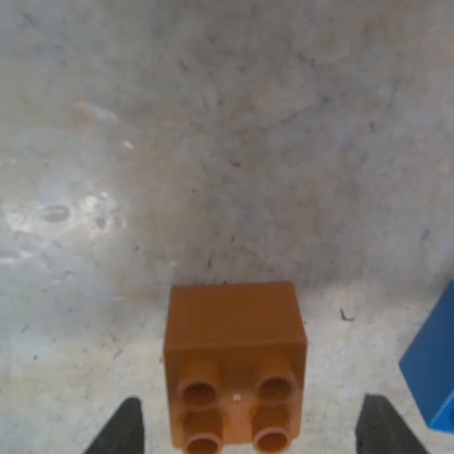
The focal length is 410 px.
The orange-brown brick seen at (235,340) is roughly 3 cm across.
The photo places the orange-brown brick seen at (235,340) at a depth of 9 cm.
